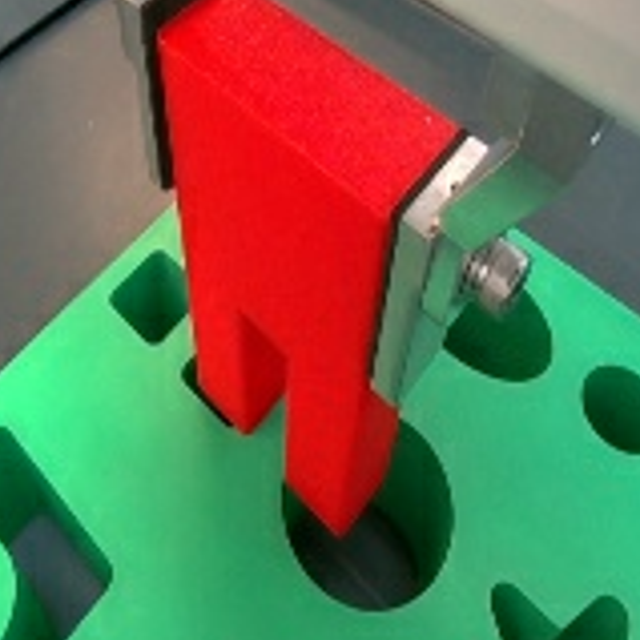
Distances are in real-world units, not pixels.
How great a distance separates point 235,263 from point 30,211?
0.214m

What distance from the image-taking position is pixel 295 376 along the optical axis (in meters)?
0.160

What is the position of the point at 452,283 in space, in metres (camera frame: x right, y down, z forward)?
(0.024, -0.005, 0.117)

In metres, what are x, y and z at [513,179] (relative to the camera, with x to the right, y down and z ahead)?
(0.029, -0.016, 0.101)

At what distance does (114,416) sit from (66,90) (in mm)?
222

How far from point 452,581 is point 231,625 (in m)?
0.066

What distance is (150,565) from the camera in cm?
18.2

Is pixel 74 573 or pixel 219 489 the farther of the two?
pixel 74 573

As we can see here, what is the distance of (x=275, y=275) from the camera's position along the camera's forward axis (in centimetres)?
14.5

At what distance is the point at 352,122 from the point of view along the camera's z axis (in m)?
0.124

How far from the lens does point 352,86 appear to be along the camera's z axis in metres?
0.129

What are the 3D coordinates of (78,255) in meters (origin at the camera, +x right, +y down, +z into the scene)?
(-0.121, -0.024, 0.306)

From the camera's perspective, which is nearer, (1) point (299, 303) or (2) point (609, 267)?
(1) point (299, 303)

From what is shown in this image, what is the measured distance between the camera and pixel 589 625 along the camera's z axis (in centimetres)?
20.0

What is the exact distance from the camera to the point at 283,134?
0.122 m

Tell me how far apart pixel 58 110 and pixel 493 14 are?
1.104ft

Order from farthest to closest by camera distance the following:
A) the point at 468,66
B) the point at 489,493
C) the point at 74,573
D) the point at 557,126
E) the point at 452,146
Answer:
the point at 468,66, the point at 74,573, the point at 489,493, the point at 452,146, the point at 557,126

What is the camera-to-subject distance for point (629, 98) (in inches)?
2.85

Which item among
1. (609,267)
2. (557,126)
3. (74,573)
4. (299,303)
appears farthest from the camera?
(609,267)

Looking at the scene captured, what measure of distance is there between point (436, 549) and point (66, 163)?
0.821 feet

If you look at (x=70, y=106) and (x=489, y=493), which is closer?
(x=489, y=493)

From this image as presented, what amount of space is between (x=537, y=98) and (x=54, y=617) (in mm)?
204

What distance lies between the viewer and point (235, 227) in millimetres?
147
